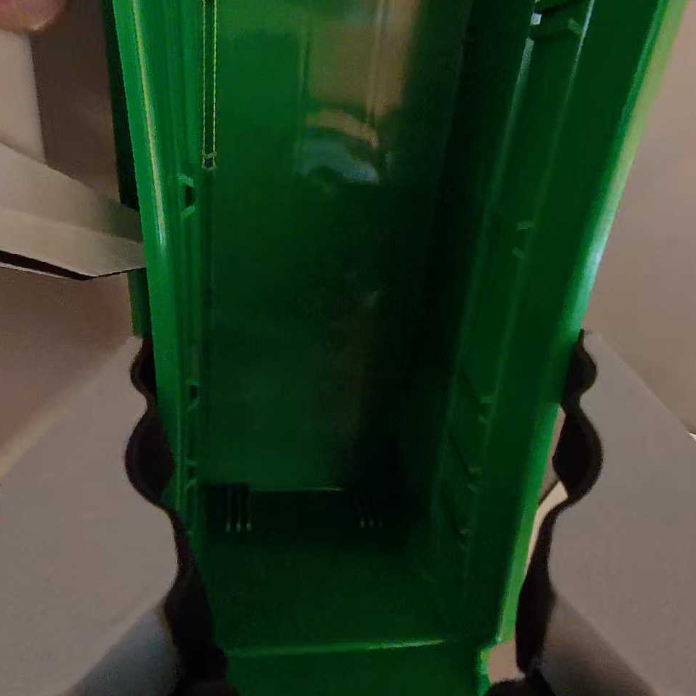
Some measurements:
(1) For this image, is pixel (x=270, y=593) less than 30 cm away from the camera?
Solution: Yes.
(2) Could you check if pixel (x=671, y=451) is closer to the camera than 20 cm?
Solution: Yes.
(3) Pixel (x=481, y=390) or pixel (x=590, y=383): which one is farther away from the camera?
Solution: I'd go with pixel (x=481, y=390).
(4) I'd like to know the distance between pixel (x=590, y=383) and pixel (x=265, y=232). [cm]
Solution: Roughly 12.3 cm.
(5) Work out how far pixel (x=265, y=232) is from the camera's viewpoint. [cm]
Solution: About 19.7 cm from the camera.
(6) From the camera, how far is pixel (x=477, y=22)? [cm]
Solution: Depth: 17.5 cm.
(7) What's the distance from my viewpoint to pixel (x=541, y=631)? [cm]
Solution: That's 7.2 cm.
